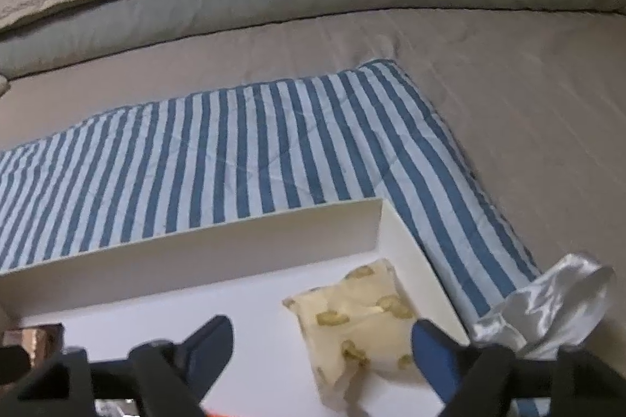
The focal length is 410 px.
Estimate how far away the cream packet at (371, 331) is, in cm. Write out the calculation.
Real size ~ 6.3 cm
Opposite edges: (309, 357), (416, 313)
Size in pixels = sqrt((416 - 309)**2 + (357 - 313)**2) = 116 px
Depth = focal length * real size / size in pixels = 410 * 6.3 / 116 = 22.3 cm
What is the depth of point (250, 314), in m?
0.263
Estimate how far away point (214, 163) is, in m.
0.384
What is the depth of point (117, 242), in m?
0.314
